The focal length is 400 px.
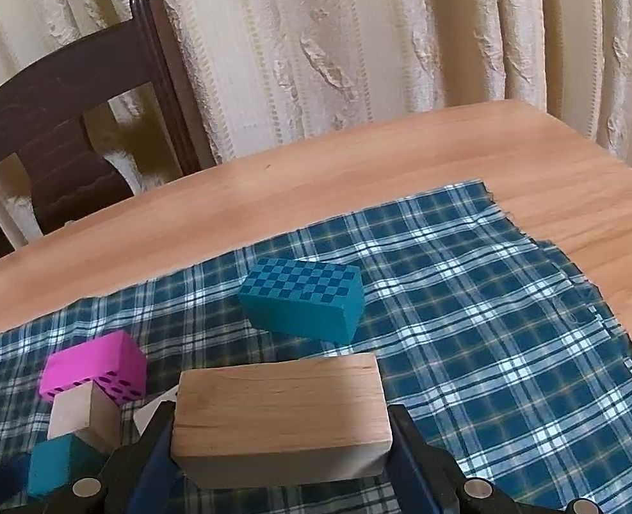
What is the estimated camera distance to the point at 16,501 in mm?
141

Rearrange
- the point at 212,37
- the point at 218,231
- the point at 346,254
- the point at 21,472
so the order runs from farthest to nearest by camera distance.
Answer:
the point at 212,37
the point at 218,231
the point at 346,254
the point at 21,472

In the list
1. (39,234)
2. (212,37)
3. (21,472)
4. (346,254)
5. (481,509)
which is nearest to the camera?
(481,509)

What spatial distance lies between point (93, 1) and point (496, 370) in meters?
0.717

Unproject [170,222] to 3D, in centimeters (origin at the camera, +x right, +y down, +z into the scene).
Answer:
(-13.0, -3.4, 33.8)

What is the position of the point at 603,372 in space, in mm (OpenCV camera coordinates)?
(142, 49, 149)

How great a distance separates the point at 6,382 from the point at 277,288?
0.746ft

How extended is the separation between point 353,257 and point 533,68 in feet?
1.904

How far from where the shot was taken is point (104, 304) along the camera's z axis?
25.8 centimetres

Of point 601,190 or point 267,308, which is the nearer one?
point 267,308

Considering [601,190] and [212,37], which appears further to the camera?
[212,37]

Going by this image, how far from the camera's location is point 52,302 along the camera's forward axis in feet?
0.936

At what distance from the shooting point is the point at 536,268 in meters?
0.207

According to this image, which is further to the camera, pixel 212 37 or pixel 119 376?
pixel 212 37

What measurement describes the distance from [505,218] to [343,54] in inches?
16.90

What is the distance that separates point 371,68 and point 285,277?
482 mm

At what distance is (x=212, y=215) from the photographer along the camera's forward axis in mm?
331

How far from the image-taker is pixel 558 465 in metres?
0.125

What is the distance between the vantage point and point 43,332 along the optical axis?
0.811 feet

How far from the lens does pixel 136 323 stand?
241 millimetres

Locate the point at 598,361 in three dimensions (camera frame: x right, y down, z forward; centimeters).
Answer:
(14.1, 4.5, 15.4)

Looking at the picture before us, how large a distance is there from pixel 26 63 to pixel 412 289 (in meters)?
0.615

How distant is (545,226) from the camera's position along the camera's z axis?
0.794ft
